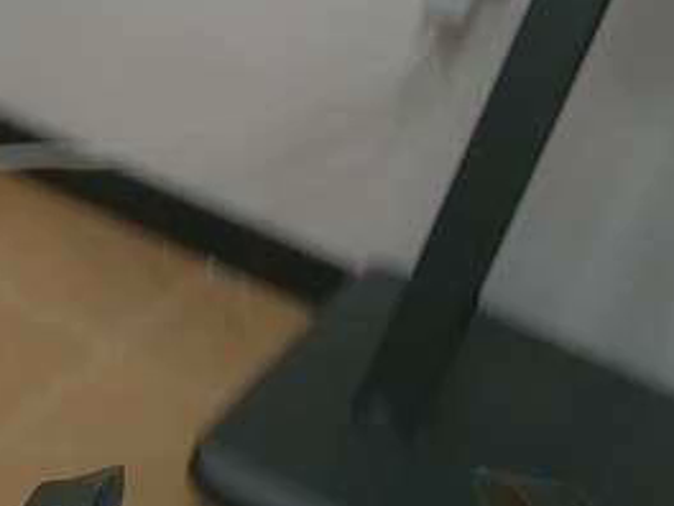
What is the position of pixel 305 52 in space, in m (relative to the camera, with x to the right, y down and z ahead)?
(-0.032, -0.185, 0.933)

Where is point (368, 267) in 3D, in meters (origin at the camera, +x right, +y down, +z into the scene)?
(0.026, 0.013, 0.897)

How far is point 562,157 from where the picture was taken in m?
0.880

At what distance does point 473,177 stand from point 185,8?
16.24 inches

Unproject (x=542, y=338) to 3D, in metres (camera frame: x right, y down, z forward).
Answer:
(0.177, 0.076, 0.892)

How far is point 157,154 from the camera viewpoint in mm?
991

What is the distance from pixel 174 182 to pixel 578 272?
0.392 m

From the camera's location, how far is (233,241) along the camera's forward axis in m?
0.981

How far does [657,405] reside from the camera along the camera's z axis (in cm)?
85.5

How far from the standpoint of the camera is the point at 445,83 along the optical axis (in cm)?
90.1

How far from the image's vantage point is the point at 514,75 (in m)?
0.661

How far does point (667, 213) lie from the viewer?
869 millimetres

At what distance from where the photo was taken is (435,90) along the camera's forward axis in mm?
905

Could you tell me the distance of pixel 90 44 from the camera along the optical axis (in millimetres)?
994

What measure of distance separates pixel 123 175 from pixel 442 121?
0.330 m
